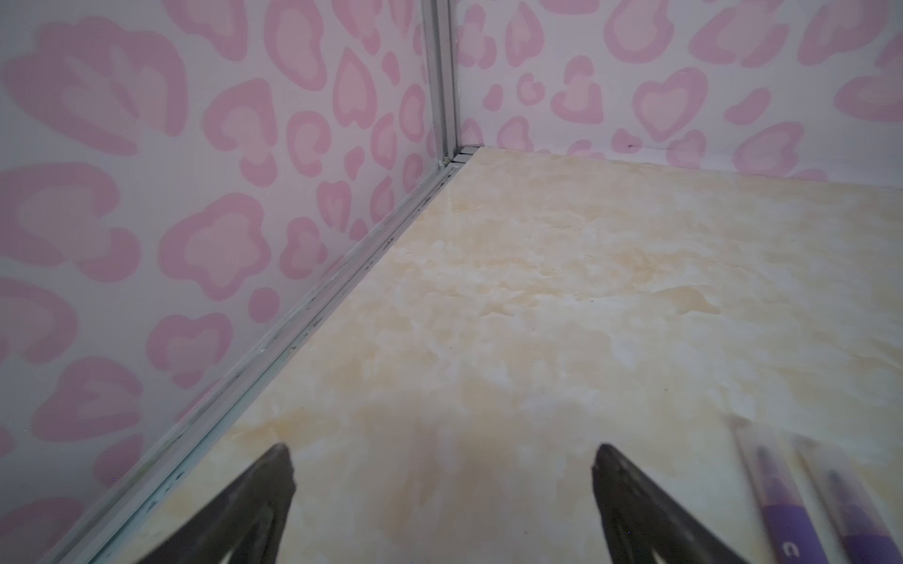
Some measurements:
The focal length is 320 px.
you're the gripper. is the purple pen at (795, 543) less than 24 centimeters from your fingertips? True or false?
True
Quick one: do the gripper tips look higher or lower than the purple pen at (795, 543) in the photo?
Higher
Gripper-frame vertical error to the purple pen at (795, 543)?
Down 6.6 centimeters
